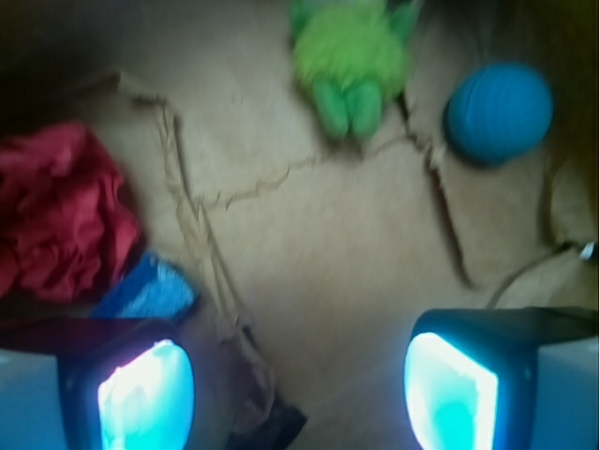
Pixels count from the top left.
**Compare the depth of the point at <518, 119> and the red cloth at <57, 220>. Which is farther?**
The point at <518, 119> is further away.

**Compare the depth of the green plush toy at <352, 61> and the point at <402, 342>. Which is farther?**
The point at <402, 342> is further away.

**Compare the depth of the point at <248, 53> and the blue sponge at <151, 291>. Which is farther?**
The point at <248, 53> is further away.

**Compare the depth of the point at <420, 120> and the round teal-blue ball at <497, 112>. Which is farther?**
The point at <420, 120> is further away.

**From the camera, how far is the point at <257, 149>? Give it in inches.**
Estimated at 5.1 in.

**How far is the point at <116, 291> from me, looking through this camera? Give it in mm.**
95 mm.

